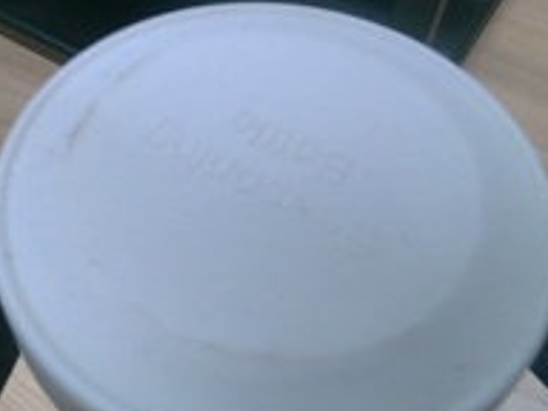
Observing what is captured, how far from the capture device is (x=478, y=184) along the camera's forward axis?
75 mm

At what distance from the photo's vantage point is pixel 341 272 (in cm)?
6.6

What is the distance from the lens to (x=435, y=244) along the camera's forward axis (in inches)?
2.73

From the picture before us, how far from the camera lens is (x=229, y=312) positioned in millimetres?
62

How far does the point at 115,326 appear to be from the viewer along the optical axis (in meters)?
0.06

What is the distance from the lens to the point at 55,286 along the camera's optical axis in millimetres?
62

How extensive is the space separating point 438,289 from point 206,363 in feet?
0.08

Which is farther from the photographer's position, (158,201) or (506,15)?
(506,15)

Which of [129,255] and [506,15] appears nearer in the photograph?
[129,255]

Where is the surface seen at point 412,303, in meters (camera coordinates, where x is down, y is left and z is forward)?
(0.010, -0.014, 0.065)

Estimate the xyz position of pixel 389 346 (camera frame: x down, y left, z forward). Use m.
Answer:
(0.014, -0.011, 0.062)

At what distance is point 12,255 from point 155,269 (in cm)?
1.5

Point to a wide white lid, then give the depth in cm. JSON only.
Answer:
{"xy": [269, 192], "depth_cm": 7.1}

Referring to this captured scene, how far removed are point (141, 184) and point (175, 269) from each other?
0.01m

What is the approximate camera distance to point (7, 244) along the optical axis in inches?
2.52

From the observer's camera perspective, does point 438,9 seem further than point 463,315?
Yes

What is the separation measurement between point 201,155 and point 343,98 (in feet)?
0.07

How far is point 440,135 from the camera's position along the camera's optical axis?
0.08 m
